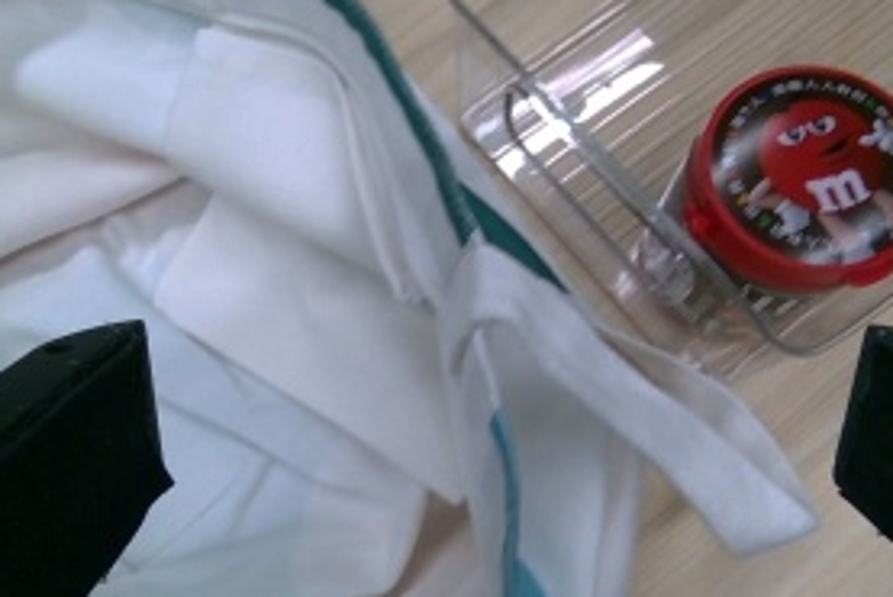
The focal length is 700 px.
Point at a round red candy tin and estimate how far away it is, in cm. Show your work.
Position in the image: (807, 204)
Edge pixels: (759, 285), (863, 77)
Size in pixels = sqrt((863 - 759)**2 + (285 - 77)**2) = 233 px
True size ~ 6.8 cm
Distance = focal length * true size / size in pixels = 700 * 6.8 / 233 = 20.4 cm
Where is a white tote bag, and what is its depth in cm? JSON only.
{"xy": [88, 143], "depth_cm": 26.4}
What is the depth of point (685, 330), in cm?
26.7
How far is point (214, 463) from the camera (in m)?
0.257
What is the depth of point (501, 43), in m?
0.301
